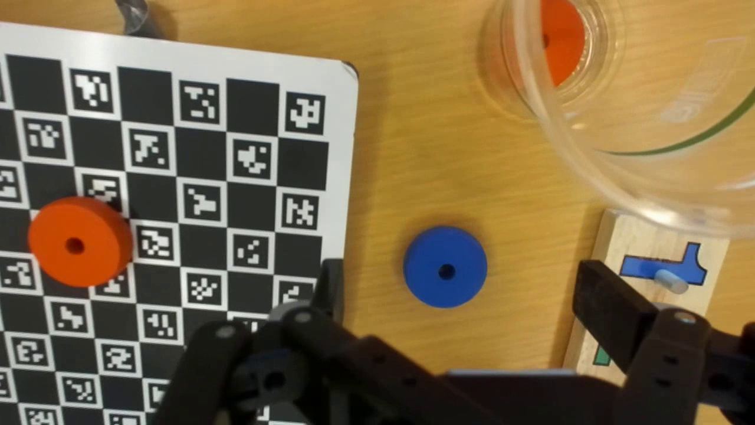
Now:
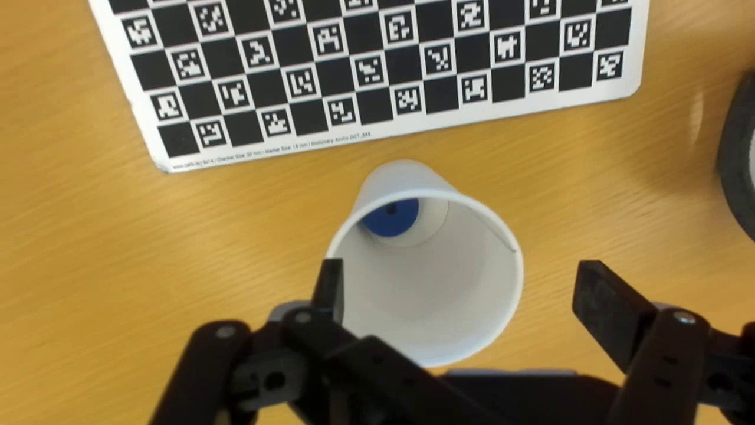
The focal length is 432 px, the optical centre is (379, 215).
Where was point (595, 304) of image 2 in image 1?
on the gripper
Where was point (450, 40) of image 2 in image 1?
[96, 374]
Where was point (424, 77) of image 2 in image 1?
[64, 401]
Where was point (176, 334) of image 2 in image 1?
out of view
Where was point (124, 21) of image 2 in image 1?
out of view
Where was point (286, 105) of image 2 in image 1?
out of view
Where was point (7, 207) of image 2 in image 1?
out of view
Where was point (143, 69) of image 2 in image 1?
out of view
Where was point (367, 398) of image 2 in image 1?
on the gripper
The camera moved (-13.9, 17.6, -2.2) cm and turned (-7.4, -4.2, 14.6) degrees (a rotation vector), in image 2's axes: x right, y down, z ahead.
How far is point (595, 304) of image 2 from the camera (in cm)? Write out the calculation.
Match in image 1: it moves with the camera, so can't triangulate
Estimated depth ≈ 14.4 cm
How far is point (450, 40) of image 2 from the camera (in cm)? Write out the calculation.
Match in image 1: (96, 374)
Lens distortion: small
Without the rotation = (96, 374) rotated by (7.4, 4.2, -14.6) degrees = (188, 365)
Shift in y = 365 - 40 = 325 px
Pixels from centre = 365 - 215 = 150 px
Depth = (focal length · move down - pixels from centre · move ahead) / shift = (432 · 17.6 - 150 · (-2.2)) / 325 = (7603.2 - (-330)) / 325 = 7933.2 / 325 = 24.4 cm
